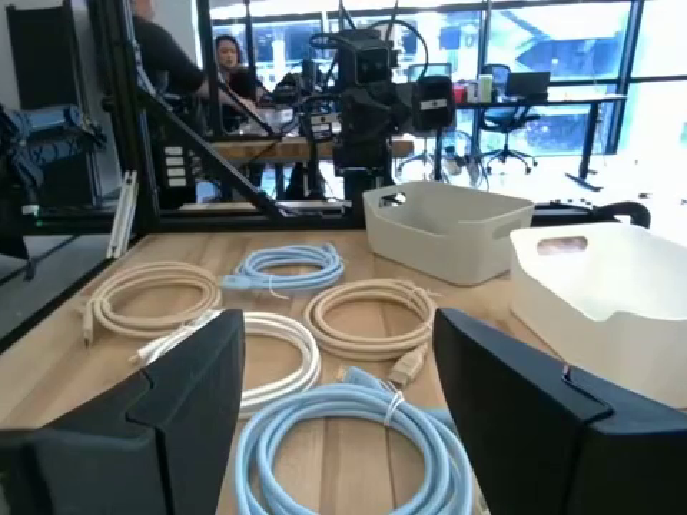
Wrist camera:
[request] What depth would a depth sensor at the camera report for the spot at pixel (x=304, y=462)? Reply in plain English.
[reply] Somewhere near 305 mm.
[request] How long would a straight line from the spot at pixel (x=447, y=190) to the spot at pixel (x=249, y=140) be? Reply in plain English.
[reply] That's roughly 1255 mm.
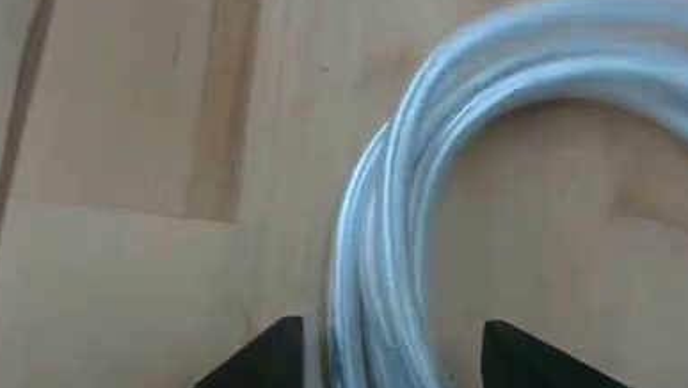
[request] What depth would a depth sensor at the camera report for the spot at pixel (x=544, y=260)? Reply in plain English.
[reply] Somewhere near 128 mm.
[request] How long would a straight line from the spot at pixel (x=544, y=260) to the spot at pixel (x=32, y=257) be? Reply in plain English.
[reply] That's roughly 105 mm.
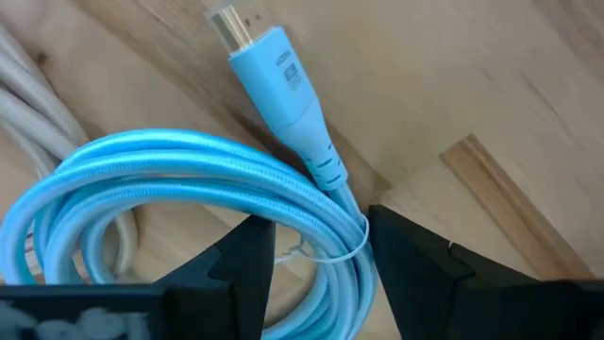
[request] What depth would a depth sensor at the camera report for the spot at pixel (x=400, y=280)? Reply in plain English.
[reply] Somewhere near 87 mm.
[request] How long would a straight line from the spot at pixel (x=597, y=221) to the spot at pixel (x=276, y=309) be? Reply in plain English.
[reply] That's roughly 118 mm.
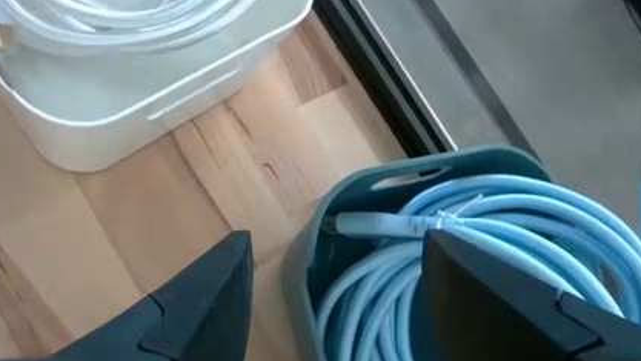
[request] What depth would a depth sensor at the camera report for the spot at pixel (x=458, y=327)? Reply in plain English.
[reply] Somewhere near 96 mm.
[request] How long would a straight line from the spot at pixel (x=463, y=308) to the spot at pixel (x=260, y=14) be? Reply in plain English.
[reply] That's roughly 194 mm.
